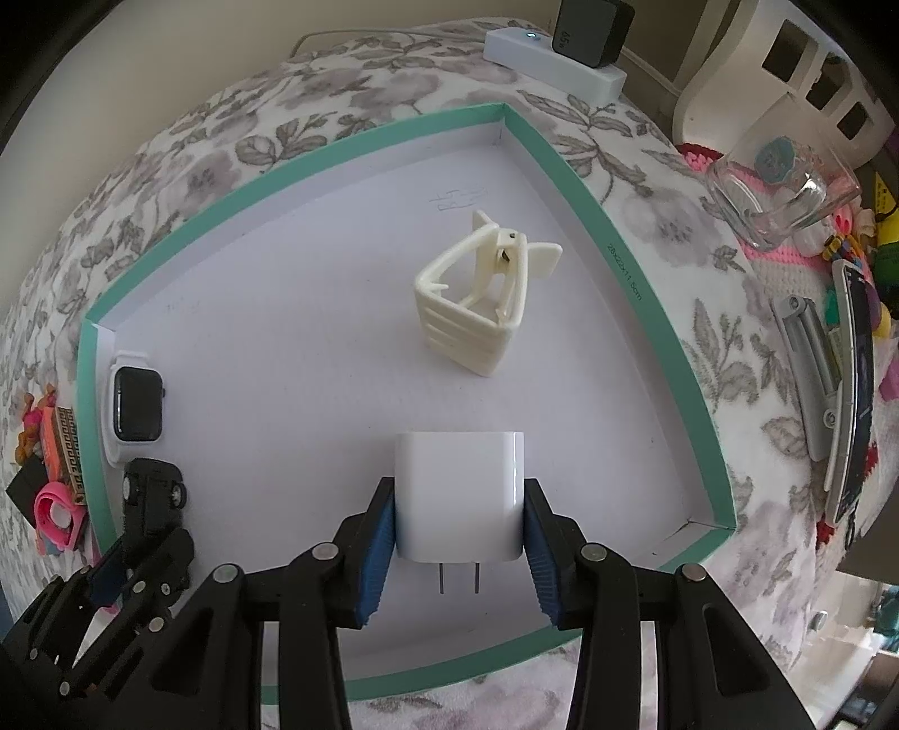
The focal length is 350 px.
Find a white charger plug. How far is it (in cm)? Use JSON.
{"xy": [460, 485], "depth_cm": 10.4}
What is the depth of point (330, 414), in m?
0.137
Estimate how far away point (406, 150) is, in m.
0.151
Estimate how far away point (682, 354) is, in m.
0.111
